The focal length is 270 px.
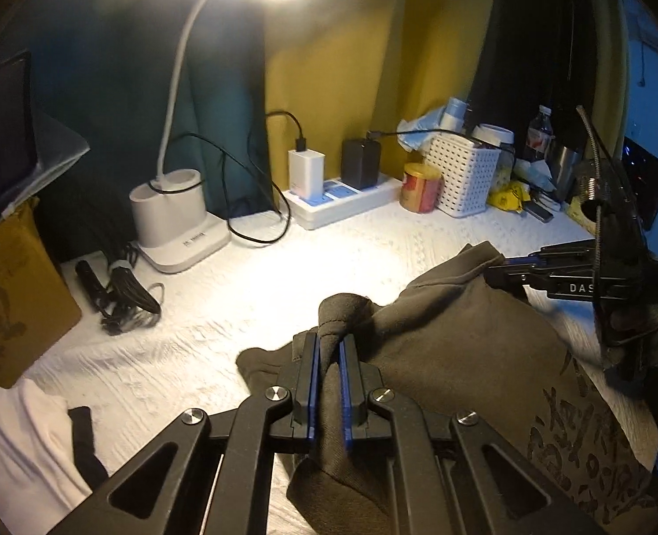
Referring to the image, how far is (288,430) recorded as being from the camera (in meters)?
0.064

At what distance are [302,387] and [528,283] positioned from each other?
0.203m

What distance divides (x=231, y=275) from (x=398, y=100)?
37.1cm

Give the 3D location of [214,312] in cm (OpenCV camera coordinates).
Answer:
(-9.8, 3.8, 21.6)

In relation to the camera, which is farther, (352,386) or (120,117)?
(120,117)

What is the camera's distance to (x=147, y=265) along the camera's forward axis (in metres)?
0.252

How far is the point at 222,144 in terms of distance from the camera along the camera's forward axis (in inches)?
11.15

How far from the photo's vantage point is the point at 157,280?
237mm

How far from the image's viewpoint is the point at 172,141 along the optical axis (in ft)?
0.784

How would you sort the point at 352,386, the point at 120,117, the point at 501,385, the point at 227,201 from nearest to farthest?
the point at 352,386 < the point at 501,385 < the point at 120,117 < the point at 227,201

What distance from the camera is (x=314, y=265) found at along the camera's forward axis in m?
0.276

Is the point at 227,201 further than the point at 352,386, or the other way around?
the point at 227,201

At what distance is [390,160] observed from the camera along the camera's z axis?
40.8 cm

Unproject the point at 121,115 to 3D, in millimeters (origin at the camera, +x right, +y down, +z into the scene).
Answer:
(-211, -157, 181)

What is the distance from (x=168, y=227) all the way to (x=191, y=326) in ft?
0.422

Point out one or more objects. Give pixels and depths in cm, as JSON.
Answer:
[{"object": "dark olive garment", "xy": [464, 356], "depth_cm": 14.0}]

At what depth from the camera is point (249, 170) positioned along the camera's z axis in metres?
0.327

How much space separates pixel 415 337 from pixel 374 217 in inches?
9.46
